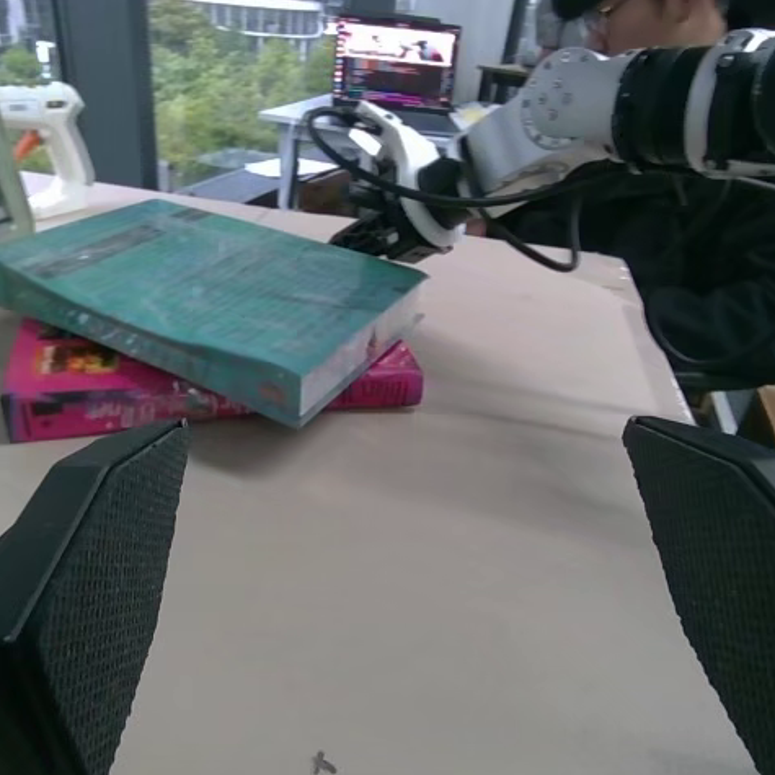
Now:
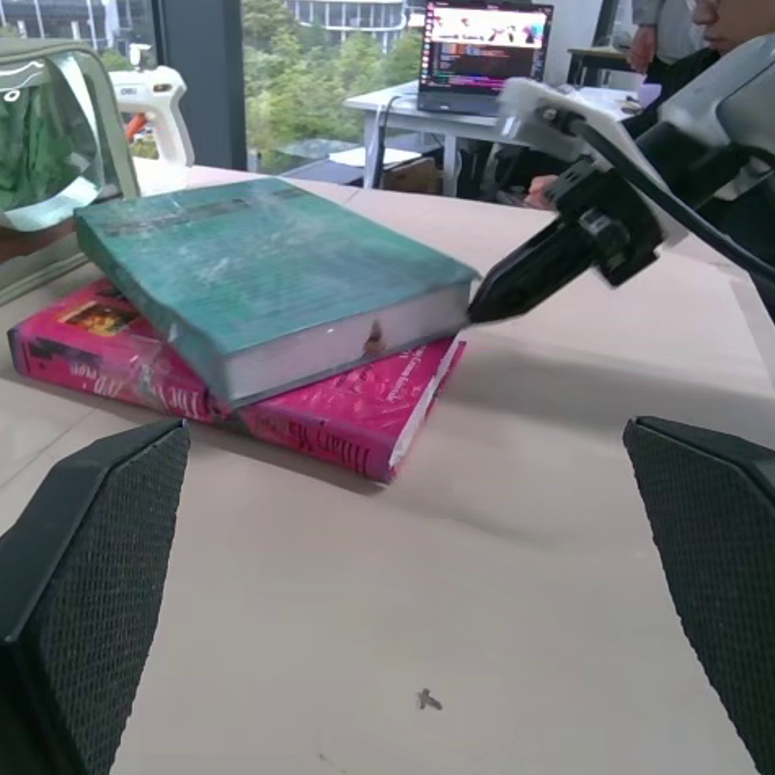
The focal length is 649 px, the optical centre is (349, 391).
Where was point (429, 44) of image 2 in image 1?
[342, 59]
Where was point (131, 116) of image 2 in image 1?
[21, 134]
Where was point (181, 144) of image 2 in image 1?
[79, 162]
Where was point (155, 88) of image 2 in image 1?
[49, 105]
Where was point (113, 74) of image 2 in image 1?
out of view
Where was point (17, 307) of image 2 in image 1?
out of view
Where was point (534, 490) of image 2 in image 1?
[427, 534]
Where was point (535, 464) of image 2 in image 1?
[430, 505]
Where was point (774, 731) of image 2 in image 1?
on the gripper
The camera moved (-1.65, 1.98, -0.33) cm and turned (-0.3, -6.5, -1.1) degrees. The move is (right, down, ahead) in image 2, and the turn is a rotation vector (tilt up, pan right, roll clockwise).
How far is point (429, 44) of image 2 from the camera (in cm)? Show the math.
Same point in image 1: (342, 59)
Lens distortion: small
Corrected for the turn = (342, 59) rotated by (0.3, 6.5, 1.1) degrees = (422, 53)
Parallax in y = 53 - 44 = 9 px, too small to triangulate
Estimated depth: about 131.3 cm
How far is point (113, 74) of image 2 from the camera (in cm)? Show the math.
Same point in image 1: out of view, so can't triangulate
Estimated depth: about 58.5 cm
